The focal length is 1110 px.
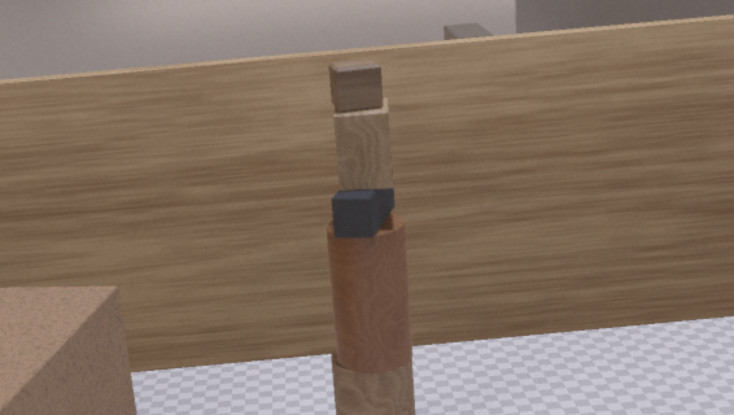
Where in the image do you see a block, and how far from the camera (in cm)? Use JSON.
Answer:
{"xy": [361, 212], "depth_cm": 51.8}

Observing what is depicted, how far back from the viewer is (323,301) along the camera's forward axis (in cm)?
96.0

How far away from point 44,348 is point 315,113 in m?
0.441

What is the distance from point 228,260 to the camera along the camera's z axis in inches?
37.09

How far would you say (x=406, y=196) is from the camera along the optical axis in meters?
0.939

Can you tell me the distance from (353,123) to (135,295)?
0.482m

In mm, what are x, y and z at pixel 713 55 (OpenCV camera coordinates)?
(283, -124, 926)

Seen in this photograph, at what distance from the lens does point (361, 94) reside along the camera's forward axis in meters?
0.517

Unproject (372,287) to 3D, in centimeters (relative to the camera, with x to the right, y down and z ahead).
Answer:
(0.3, 3.8, 53.4)

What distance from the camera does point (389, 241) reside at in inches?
20.91

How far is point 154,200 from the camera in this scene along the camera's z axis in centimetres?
92.2

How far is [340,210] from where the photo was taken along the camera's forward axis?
0.520m

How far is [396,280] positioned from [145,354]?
47.9cm

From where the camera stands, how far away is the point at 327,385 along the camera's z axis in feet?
2.190
